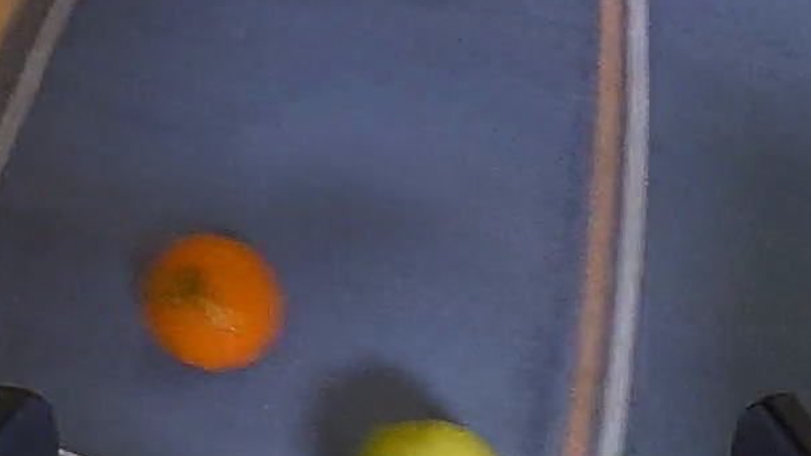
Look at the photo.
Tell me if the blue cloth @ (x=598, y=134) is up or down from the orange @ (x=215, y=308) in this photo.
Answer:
Up
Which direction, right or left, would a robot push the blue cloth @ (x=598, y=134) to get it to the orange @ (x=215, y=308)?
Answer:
Left
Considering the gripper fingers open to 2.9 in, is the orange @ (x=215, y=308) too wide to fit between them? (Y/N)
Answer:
N
